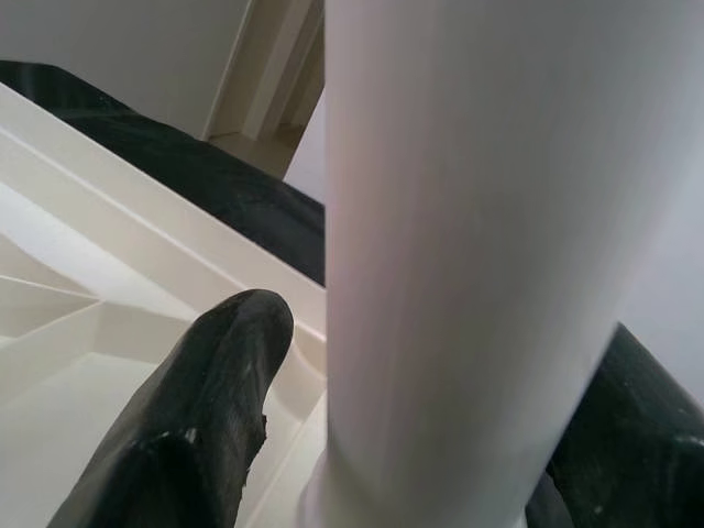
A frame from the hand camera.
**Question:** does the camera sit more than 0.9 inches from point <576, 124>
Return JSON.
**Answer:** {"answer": true}

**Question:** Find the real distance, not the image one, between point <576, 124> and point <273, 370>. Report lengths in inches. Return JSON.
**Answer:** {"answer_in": 2.6}

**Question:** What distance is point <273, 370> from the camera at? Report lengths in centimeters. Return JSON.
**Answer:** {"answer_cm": 8.6}

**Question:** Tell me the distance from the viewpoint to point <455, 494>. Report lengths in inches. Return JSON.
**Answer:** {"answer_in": 2.5}

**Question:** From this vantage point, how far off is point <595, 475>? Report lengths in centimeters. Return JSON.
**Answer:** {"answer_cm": 6.2}

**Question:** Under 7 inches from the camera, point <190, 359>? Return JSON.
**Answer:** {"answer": true}

